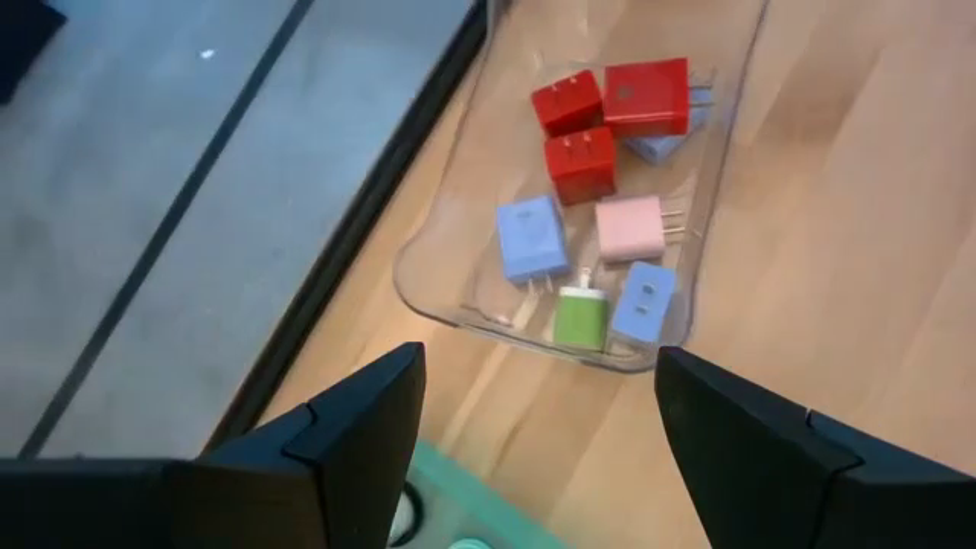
How much approach distance remains between the fingertips and the red plug seen at [581, 153]? Answer: 242 millimeters
If the end effector travels 500 millimeters straight along where it's pointed, does it stop short of the red block seen at [648, 92]? Answer: No
right of the claw: the red block seen at [648, 92]? Answer: Yes
What's the horizontal offset of the red plug seen at [581, 153] from the tool tip in this view? Answer: 49 millimeters to the right
